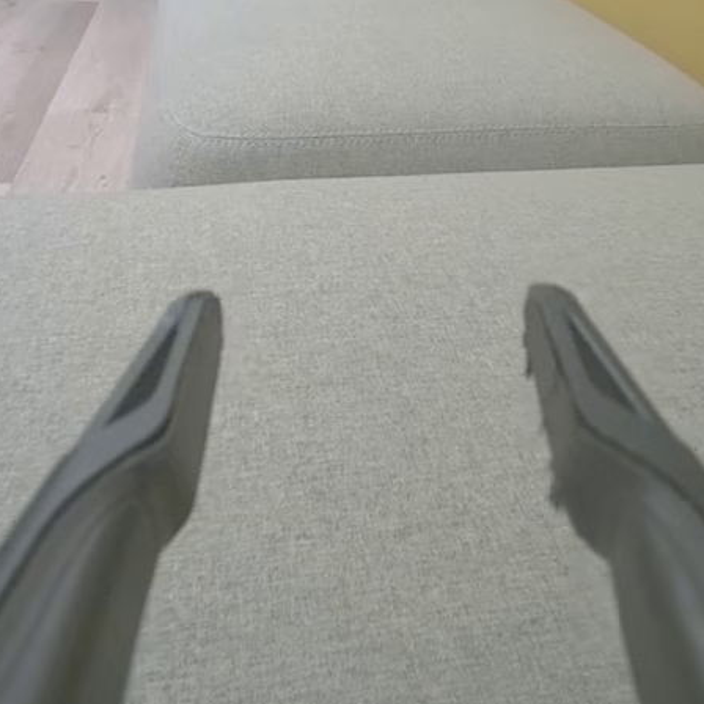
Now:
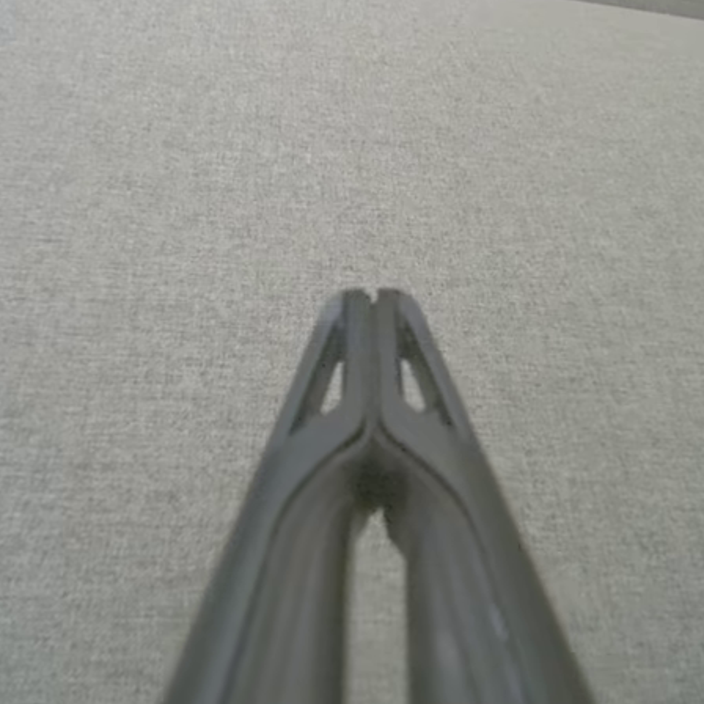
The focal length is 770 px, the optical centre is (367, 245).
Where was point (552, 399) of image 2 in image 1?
[515, 647]
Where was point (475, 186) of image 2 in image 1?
[419, 414]
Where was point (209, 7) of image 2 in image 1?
[155, 261]
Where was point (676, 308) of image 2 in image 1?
hidden
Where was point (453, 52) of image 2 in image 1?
[388, 265]
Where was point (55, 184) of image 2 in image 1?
[14, 494]
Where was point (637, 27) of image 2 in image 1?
[563, 197]
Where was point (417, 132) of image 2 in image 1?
[358, 365]
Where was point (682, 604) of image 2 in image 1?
out of view
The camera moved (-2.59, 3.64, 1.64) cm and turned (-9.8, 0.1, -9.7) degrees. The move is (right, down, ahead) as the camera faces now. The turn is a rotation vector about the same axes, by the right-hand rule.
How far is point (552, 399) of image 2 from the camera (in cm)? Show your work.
Match in image 1: (515, 647)
Lens distortion: small
With the camera's turn undone = (515, 647) rotated by (9.8, -0.1, 9.7) degrees = (449, 509)
Disparity in y = 509 − 399 = 110 px
Pixels from centre = 509 − 245 = 264 px
Depth = (focal length × move down − pixels from centre × move ahead) ÷ disparity = (770 × 3.64 − 264 × 1.64) ÷ 110 = (2802.8 − 432.96) ÷ 110 = 2369.84 ÷ 110 = 21.5 cm
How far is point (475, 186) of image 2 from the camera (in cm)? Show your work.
Match in image 1: (419, 414)
Lens distortion: small
With the camera's turn undone = (419, 414) rotated by (9.8, -0.1, 9.7) degrees = (399, 286)
Disparity in y = 286 − 186 = 100 px
Pixels from centre = 286 − 245 = 41 px
Depth = (focal length × move down − pixels from centre × move ahead) ÷ disparity = (770 × 3.64 − 41 × 1.64) ÷ 100 = (2802.8 − 67.24) ÷ 100 = 2735.56 ÷ 100 = 27.4 cm
